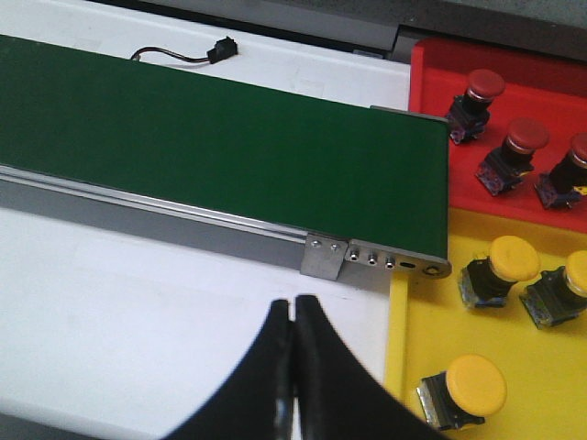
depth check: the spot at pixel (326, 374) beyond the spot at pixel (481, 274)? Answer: No.
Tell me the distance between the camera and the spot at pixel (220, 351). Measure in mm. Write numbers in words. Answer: Three hundred sixty-four millimetres.
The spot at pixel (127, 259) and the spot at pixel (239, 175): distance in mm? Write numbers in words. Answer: One hundred twenty-nine millimetres.
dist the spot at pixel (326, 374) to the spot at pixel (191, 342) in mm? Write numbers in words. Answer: Three hundred twelve millimetres.
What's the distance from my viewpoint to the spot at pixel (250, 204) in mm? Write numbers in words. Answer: Three hundred sixty-one millimetres.
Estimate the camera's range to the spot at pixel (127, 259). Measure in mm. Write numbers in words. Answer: Four hundred three millimetres.
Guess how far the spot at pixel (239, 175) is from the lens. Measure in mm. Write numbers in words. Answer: Three hundred seventy-six millimetres.
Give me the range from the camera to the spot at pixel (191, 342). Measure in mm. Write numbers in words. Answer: Three hundred sixty-seven millimetres.
